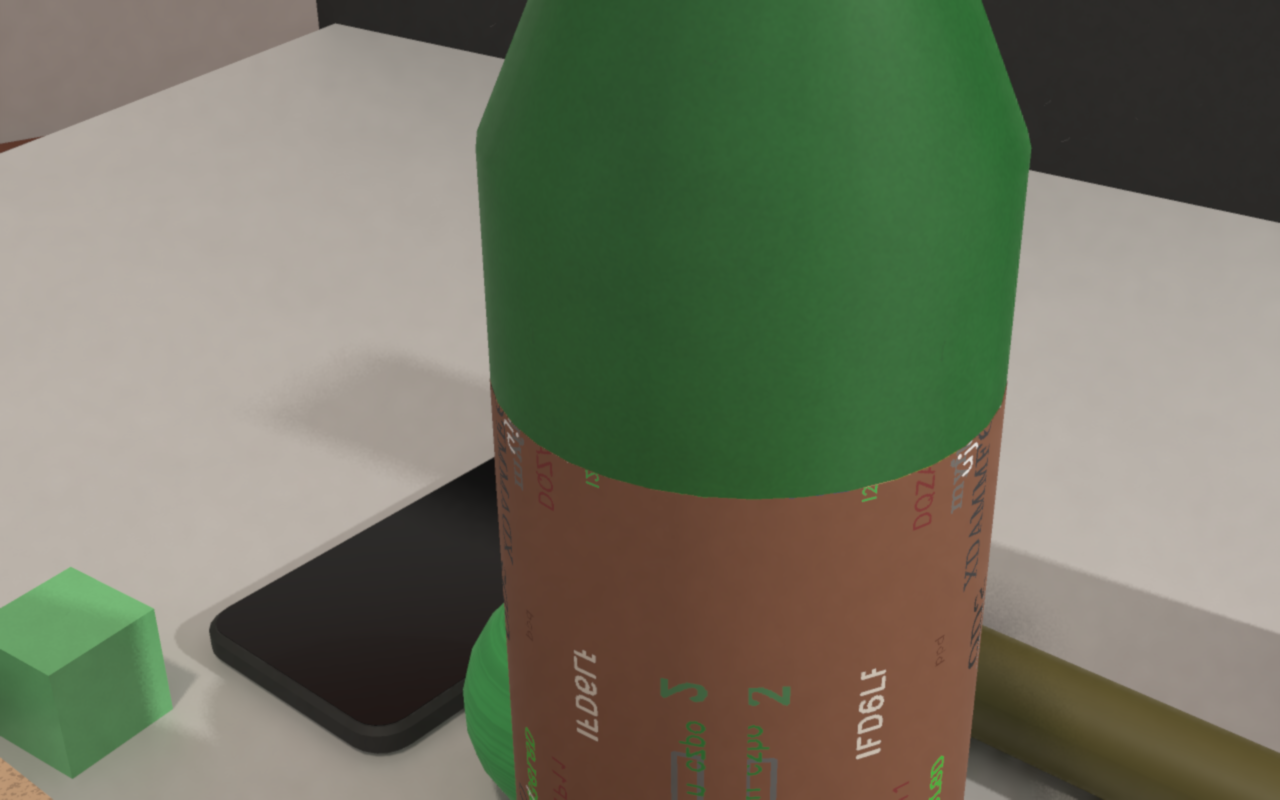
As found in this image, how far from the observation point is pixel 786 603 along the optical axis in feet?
0.764

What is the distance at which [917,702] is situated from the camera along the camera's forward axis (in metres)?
0.252

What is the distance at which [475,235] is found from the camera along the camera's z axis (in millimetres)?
662

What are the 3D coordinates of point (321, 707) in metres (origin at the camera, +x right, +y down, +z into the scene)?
(-0.075, 0.073, 0.411)

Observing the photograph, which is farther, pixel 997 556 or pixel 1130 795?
pixel 997 556

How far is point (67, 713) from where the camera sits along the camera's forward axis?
39.3cm

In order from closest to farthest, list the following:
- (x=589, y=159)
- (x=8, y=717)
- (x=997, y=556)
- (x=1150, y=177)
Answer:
(x=589, y=159) → (x=8, y=717) → (x=997, y=556) → (x=1150, y=177)

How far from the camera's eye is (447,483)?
0.494 meters

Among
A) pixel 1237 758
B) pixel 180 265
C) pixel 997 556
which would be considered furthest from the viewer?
pixel 180 265

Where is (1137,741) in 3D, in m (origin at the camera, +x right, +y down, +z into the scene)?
(0.107, 0.073, 0.372)

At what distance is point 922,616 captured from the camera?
0.800 ft

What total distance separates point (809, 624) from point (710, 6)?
84 millimetres

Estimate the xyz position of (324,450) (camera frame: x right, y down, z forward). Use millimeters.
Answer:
(-96, 15, 526)

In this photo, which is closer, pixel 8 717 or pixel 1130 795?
pixel 1130 795

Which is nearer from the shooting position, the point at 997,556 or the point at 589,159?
the point at 589,159

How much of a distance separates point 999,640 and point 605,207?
0.728 ft

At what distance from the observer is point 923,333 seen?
21.9 cm

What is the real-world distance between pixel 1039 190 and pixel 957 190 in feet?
1.632

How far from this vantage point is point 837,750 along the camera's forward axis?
248 millimetres

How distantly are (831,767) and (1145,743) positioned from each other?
0.486 feet

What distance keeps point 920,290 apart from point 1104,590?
0.874 ft

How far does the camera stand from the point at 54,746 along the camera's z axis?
1.308ft

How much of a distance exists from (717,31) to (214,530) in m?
0.323
